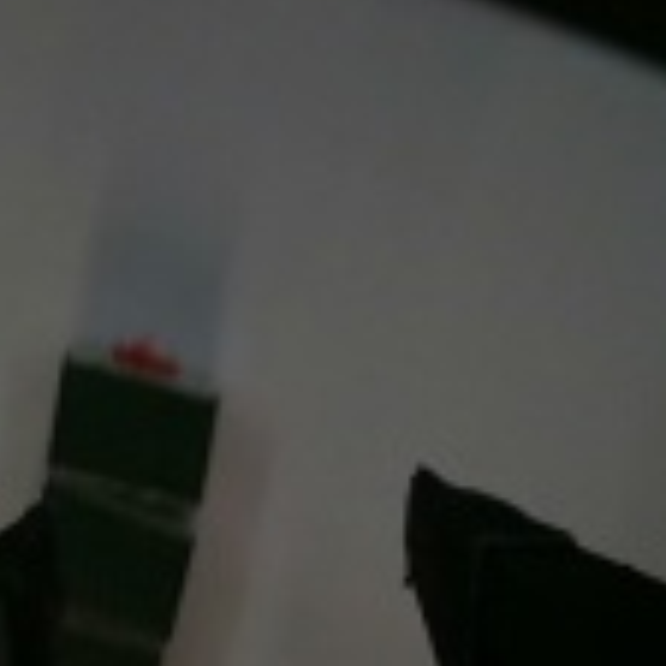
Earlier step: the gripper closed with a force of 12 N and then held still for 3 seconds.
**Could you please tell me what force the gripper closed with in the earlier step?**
A force of 12 N

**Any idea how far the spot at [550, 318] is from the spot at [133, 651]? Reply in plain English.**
A string stretched from the spot at [550, 318] to the spot at [133, 651] would measure 14.9 cm.

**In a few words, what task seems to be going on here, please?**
Picking up or placing an object

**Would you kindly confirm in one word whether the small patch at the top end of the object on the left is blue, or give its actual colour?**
Red

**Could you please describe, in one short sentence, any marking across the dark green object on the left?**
It has paler bands running across it.

